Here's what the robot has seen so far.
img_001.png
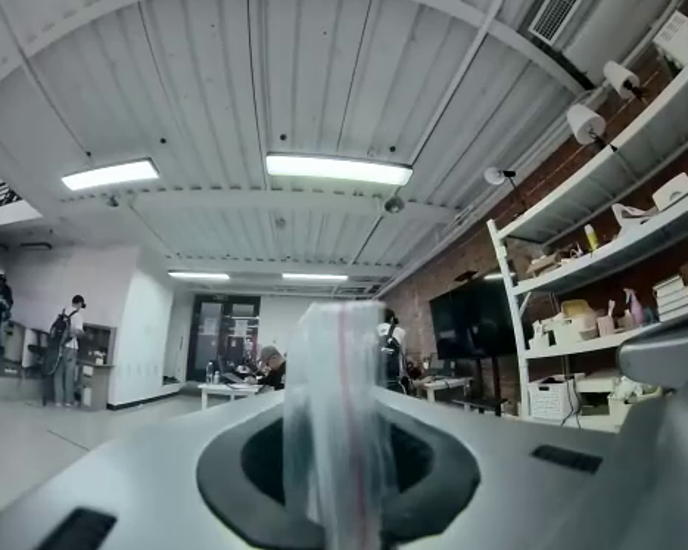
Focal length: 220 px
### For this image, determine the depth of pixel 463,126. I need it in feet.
Estimated at 5.6 ft.

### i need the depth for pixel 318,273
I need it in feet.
Pixel 318,273 sits about 13.0 ft away.

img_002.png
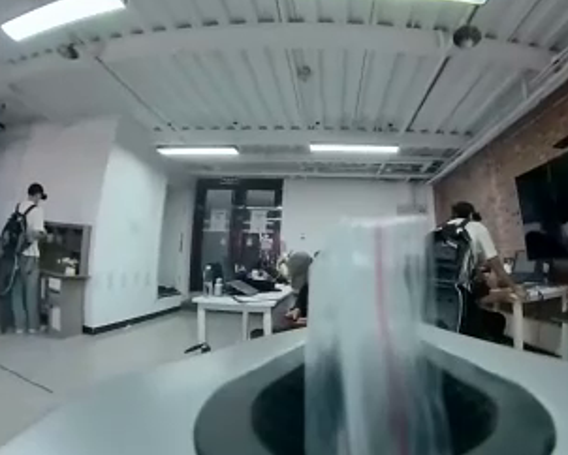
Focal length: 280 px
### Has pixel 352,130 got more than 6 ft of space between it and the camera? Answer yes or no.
yes

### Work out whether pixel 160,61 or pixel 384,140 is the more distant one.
Looks like pixel 384,140.

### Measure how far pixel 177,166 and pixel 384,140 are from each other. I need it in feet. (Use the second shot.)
Somewhere around 12.0 ft.

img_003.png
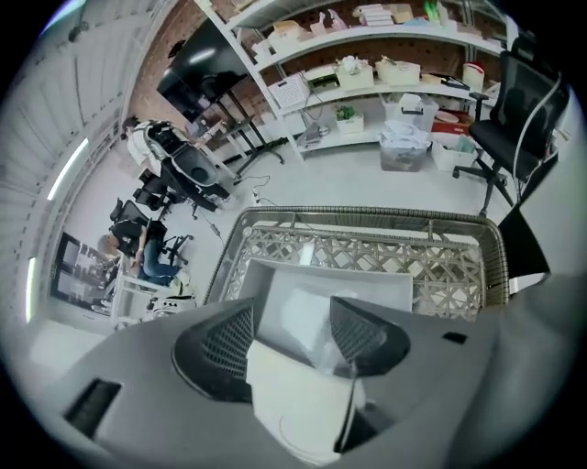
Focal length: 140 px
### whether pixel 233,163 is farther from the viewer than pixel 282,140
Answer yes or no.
yes

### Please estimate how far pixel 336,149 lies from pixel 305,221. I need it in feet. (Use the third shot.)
Somewhere around 4.6 ft.

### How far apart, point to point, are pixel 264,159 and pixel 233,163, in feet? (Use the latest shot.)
I get 2.9 ft.

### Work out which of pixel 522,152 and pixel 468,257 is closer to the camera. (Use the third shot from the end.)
That's pixel 522,152.

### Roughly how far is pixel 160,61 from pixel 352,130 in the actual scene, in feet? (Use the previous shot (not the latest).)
That's roughly 8.5 ft.

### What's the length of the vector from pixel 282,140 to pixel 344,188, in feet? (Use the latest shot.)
Estimated: 4.5 ft.

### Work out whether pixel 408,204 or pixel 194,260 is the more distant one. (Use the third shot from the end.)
It would be pixel 194,260.

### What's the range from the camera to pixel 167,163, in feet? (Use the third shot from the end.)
The depth is 5.9 ft.

